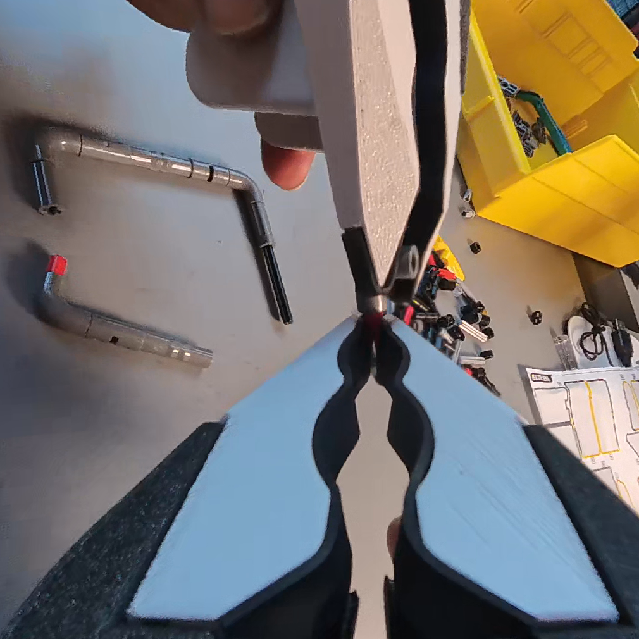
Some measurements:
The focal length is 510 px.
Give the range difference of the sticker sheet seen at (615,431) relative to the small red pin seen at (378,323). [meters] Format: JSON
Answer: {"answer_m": 0.224}
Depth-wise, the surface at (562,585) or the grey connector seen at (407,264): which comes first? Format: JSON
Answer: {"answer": "surface at (562,585)"}
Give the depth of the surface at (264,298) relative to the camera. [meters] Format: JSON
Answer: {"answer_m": 0.221}
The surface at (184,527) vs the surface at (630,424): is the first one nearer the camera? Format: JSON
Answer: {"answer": true}
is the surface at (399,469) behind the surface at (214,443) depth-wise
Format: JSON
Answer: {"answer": true}
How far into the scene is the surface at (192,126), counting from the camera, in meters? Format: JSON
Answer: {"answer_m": 0.239}
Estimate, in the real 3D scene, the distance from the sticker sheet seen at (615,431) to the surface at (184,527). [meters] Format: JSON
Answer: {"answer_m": 0.369}
